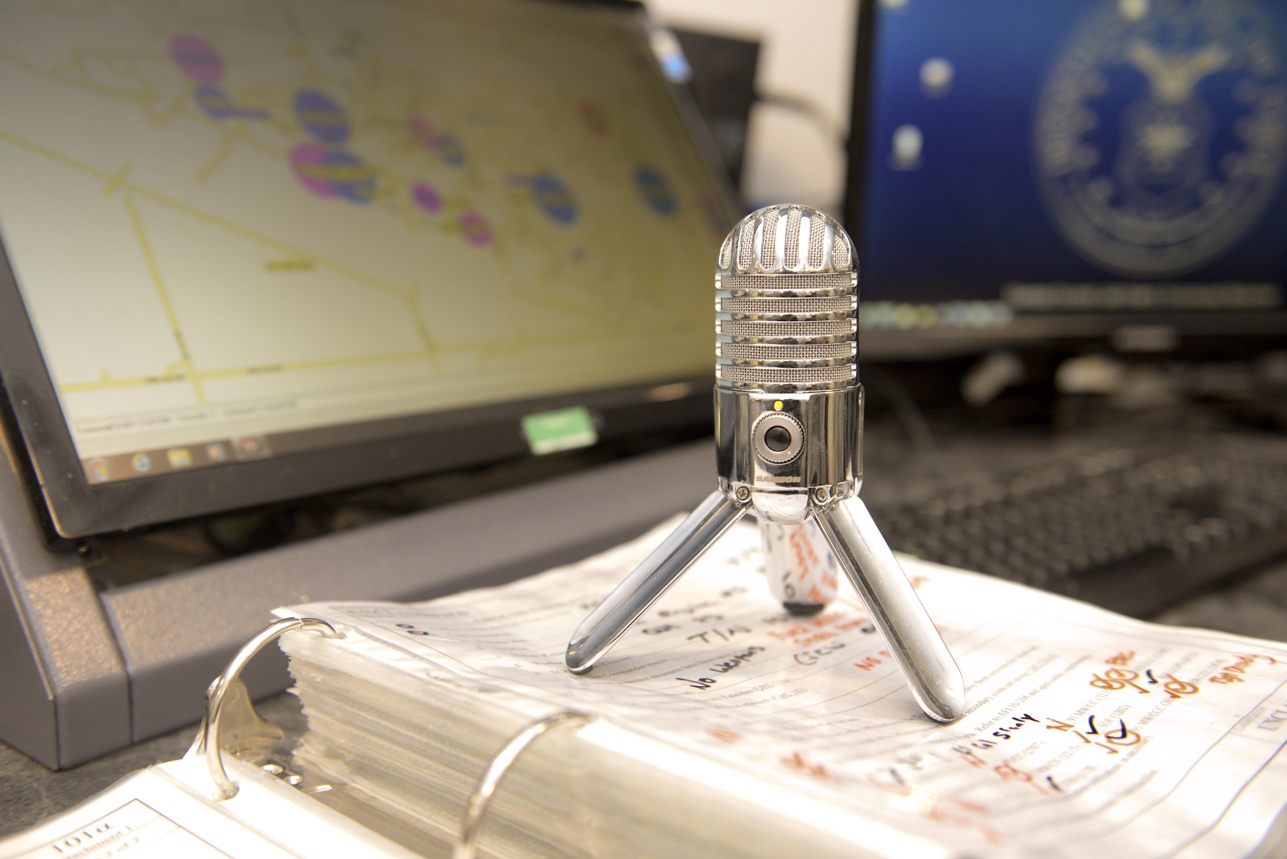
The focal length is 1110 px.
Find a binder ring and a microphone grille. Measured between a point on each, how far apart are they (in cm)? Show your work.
Binder ring: pixel (221, 691), depth ≈ 34.8 cm
Microphone grille: pixel (786, 302), depth ≈ 34.5 cm
Offset in the image plane ≈ 21.4 cm
Depth offset = 34.8 - 34.5 = 0.3 cm
Total distance = √(offset in the image plane² + depth offset²) = √(21.4² + 0.3²) = 21.4 cm
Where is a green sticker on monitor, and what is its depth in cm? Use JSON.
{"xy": [558, 430], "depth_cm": 62.3}
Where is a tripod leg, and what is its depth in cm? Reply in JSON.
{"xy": [894, 609], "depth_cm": 34.7}
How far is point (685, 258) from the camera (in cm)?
76.4
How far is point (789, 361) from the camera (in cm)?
35.1
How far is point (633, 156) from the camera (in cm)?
76.4
